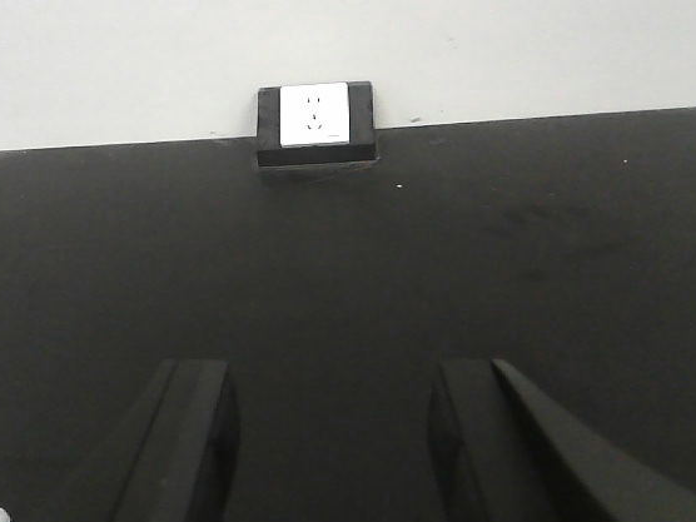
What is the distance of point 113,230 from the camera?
668 millimetres

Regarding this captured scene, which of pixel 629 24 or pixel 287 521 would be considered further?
pixel 629 24

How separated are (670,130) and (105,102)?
710mm

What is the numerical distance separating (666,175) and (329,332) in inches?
16.61

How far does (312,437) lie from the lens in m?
0.443

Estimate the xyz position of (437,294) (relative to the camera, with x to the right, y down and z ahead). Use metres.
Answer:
(0.080, 0.030, 0.555)

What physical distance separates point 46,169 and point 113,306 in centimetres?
32.0

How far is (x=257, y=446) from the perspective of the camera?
0.440 m

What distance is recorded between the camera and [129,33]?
2.440ft

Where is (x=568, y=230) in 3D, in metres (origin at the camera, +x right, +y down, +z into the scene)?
(0.217, -0.030, 0.618)

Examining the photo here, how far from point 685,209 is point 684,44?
0.257 meters

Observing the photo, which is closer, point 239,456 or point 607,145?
point 239,456

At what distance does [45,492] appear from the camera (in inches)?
16.52

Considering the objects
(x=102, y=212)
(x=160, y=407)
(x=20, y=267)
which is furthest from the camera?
(x=102, y=212)

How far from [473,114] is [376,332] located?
41.3 centimetres

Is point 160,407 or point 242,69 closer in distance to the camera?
point 160,407

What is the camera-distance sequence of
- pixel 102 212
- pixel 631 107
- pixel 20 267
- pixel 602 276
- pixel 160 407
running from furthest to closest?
pixel 631 107 → pixel 102 212 → pixel 20 267 → pixel 602 276 → pixel 160 407

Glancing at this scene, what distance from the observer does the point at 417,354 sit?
49.9cm

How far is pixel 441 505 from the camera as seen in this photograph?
400 mm

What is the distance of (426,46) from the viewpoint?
75.9cm

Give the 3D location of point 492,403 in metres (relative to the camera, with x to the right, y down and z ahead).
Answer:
(0.023, 0.023, 0.102)

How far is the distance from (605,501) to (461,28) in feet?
2.452

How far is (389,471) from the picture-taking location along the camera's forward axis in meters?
0.420
